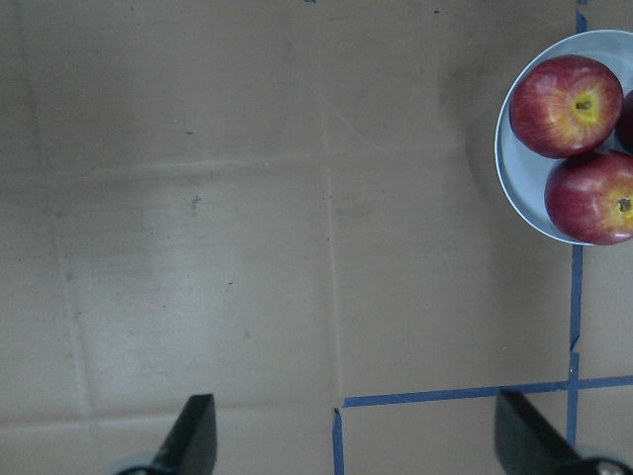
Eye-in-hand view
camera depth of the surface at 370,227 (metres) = 0.425
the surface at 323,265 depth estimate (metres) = 0.430
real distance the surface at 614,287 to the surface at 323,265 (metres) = 0.281
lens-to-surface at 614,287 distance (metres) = 0.441
